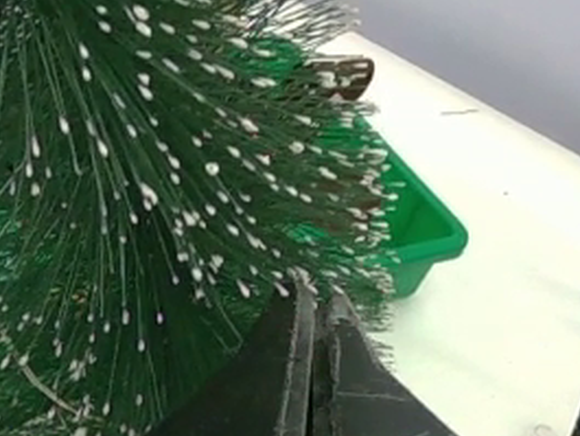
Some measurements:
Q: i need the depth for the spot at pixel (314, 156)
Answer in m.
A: 0.15
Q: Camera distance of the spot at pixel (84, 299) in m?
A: 0.16
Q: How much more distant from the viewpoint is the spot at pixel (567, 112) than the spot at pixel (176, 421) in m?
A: 0.77
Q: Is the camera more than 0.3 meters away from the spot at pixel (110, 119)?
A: no
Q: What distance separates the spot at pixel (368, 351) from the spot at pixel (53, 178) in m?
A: 0.07
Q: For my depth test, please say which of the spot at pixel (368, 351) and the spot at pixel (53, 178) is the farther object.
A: spot at pixel (53, 178)
